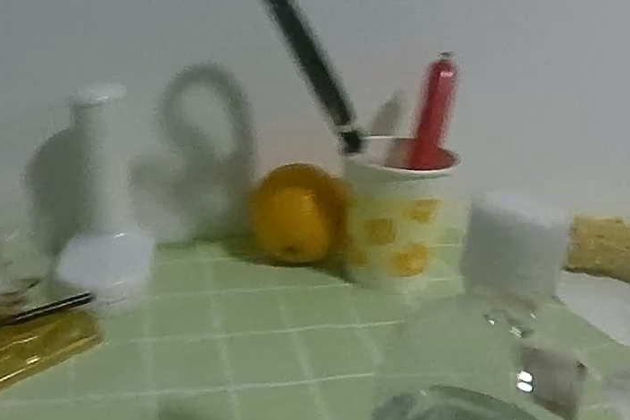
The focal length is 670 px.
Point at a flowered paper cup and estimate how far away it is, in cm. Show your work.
Position in the image: (399, 213)
Endpoints: (348, 207), (446, 222)
Span in pixels = √((446 − 348)² + (222 − 207)²) = 99 px
Physical span ≈ 5.8 cm
Depth = focal length × physical span / span in pixels = 670 × 5.8 / 99 = 39.3 cm
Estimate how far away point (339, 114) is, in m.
0.338
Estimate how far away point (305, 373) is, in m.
0.322
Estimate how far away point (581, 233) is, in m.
0.410
